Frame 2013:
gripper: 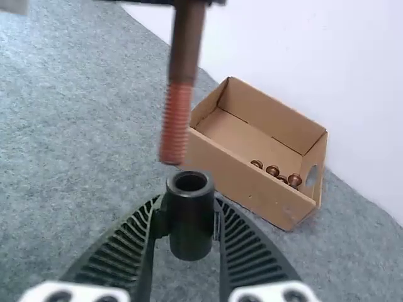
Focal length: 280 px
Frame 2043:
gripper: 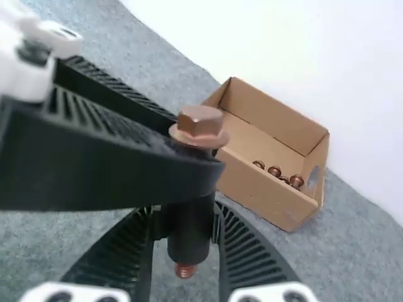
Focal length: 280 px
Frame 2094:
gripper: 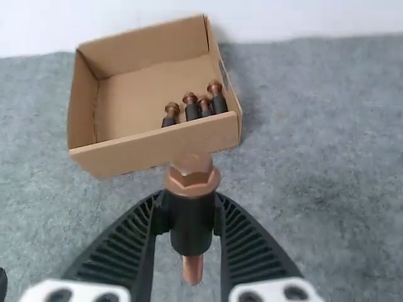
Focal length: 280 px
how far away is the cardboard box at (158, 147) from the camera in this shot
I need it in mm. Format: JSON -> {"answer_mm": 328}
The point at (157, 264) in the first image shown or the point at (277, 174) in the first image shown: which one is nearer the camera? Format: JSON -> {"answer": "point at (157, 264) in the first image shown"}
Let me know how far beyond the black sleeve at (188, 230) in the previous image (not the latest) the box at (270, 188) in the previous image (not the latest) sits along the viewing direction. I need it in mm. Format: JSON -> {"answer_mm": 229}
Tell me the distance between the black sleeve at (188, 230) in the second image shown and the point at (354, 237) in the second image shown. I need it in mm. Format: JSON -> {"answer_mm": 383}
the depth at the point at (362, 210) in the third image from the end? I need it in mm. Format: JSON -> {"answer_mm": 470}
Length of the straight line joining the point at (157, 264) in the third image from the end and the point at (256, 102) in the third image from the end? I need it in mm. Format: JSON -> {"answer_mm": 319}
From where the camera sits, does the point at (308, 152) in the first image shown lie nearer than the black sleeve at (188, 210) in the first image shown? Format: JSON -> {"answer": false}
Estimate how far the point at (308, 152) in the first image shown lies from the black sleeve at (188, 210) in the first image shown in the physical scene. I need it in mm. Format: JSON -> {"answer_mm": 429}
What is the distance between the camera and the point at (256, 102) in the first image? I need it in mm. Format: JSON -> {"answer_mm": 496}
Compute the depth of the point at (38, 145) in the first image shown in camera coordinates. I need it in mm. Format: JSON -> {"answer_mm": 332}
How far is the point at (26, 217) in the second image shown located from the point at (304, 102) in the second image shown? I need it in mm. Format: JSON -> {"answer_mm": 440}
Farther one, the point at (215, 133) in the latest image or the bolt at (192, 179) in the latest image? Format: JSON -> {"answer": "point at (215, 133) in the latest image"}
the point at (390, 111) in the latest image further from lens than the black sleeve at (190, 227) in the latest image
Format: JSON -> {"answer": true}
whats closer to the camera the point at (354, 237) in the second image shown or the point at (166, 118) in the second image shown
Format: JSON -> {"answer": "point at (166, 118) in the second image shown"}
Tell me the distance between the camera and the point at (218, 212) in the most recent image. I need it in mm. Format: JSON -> {"answer_mm": 120}
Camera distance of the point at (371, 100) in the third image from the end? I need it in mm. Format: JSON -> {"answer_mm": 444}
